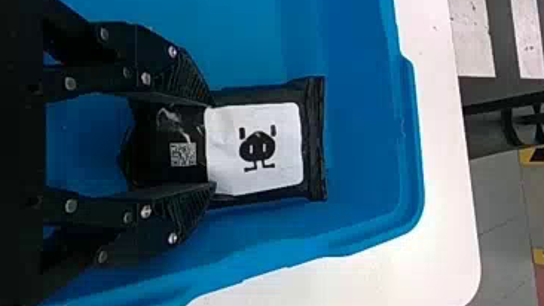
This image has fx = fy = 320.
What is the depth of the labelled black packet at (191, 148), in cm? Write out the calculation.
Real span: about 12.7 cm
Edges: (120, 154), (321, 138)
Apparent span = sqrt((321 - 120)^2 + (154 - 138)^2) = 202 px
Distance from the camera = focal length * real span / apparent span = 320 * 12.7 / 202 = 20.1 cm
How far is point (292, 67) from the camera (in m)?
0.261
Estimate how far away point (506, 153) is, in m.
1.930
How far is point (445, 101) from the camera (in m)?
0.372
